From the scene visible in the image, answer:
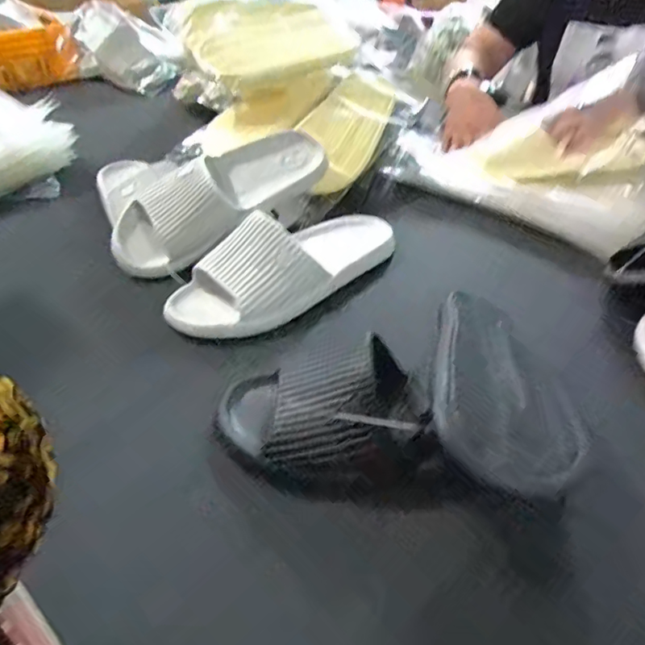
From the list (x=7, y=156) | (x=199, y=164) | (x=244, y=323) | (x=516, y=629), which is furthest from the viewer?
(x=7, y=156)

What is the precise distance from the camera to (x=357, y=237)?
646mm

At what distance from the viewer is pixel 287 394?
43.5 cm

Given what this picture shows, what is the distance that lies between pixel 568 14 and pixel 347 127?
53.7 centimetres

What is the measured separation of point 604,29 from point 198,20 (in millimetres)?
676

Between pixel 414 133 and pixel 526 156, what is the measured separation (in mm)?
167

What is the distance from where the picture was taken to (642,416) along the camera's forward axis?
0.476m

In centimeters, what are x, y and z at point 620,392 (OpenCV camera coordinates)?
(27.1, 6.3, 49.4)

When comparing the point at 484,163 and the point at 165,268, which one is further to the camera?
the point at 484,163

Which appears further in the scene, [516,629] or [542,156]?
[542,156]

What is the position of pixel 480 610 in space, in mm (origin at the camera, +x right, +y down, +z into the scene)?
(104, 190, 359)

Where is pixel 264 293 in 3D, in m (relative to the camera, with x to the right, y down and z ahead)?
(-0.061, -0.031, 0.561)

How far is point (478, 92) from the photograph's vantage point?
917mm

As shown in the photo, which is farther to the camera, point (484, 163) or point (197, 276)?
point (484, 163)

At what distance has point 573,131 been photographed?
756 mm

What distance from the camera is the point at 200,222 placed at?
61.9cm

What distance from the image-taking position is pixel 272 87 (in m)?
0.776

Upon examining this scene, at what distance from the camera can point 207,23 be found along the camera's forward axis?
76.9 cm

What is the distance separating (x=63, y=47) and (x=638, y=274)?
1.074 metres

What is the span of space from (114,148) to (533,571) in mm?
842

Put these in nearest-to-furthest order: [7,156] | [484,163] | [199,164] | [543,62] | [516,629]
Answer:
[516,629], [199,164], [7,156], [484,163], [543,62]

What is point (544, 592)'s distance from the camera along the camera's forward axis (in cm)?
35.4

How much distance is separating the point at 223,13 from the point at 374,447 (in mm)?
680
